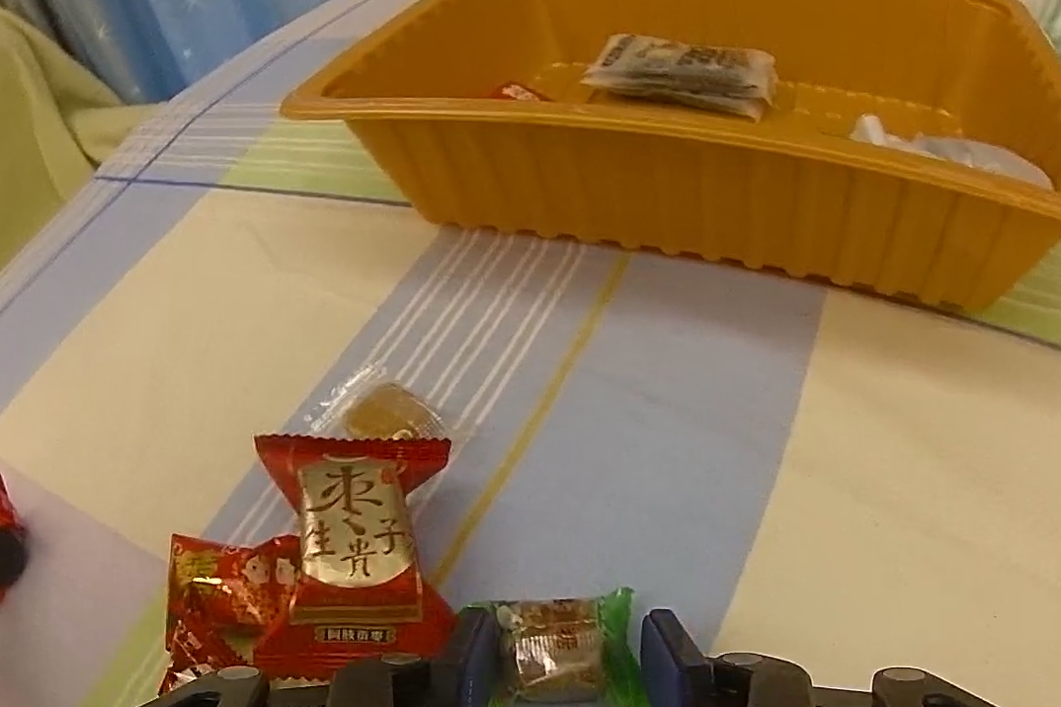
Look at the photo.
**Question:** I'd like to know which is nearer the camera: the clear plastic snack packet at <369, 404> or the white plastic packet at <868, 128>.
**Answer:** clear plastic snack packet

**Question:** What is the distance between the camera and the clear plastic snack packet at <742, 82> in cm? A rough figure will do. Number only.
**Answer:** 30

